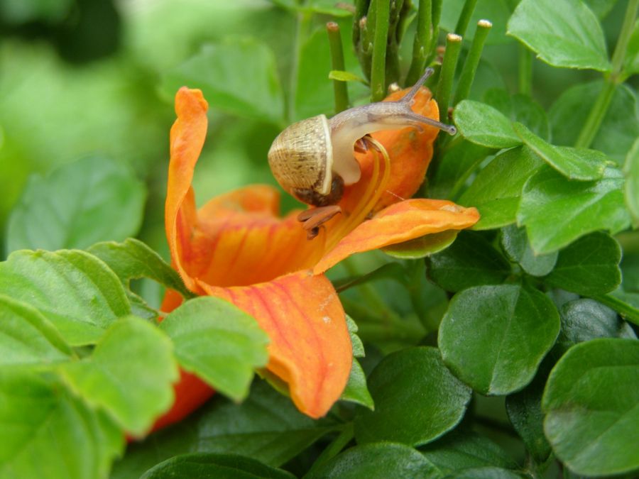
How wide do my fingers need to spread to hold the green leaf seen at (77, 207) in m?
0.018 m.
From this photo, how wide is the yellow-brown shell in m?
0.012 m.
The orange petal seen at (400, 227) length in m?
0.025 m.
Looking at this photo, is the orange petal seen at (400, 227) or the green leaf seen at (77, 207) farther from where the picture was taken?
The green leaf.
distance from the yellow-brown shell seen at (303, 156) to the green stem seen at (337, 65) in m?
0.017 m.
